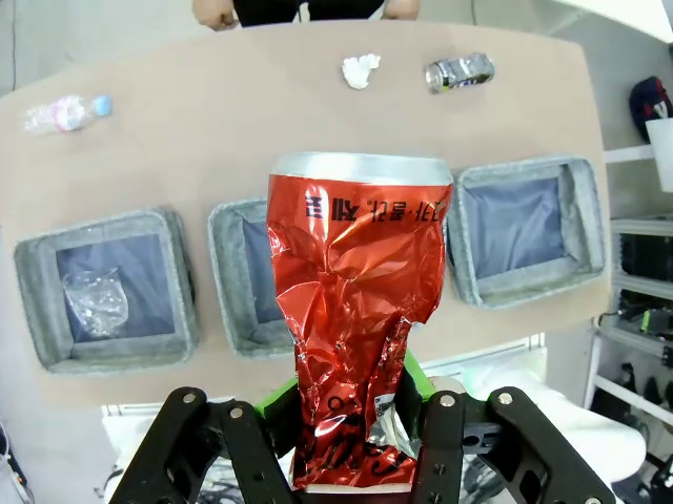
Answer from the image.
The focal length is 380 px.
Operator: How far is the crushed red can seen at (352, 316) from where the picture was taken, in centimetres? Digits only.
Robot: 9.7
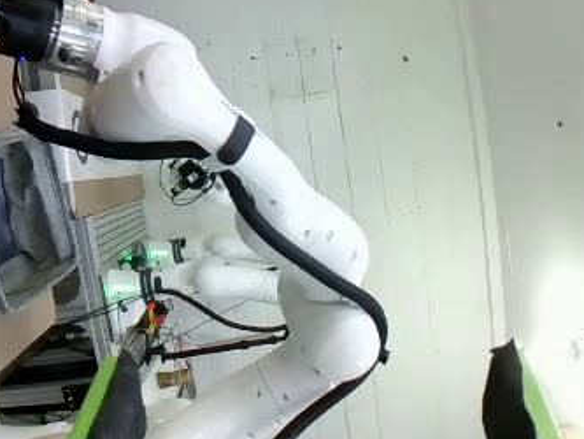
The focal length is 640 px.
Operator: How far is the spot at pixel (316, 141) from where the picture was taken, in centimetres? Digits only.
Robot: 353.9
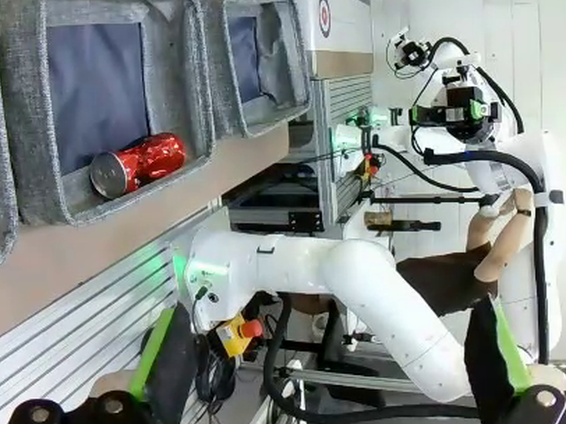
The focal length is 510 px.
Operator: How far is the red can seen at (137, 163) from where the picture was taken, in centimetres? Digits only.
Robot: 53.6
